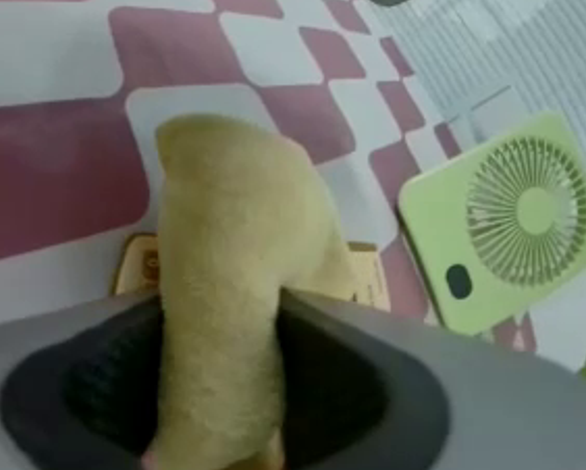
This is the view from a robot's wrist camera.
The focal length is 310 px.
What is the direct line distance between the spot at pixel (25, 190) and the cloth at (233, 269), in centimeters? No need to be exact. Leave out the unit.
9
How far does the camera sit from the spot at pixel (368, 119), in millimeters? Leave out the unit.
269
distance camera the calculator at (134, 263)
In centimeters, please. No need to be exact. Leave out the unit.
11
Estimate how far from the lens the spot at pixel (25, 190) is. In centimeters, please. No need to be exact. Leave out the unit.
9
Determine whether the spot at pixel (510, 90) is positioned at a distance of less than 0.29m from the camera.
no
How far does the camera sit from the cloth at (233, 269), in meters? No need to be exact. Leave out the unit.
0.10
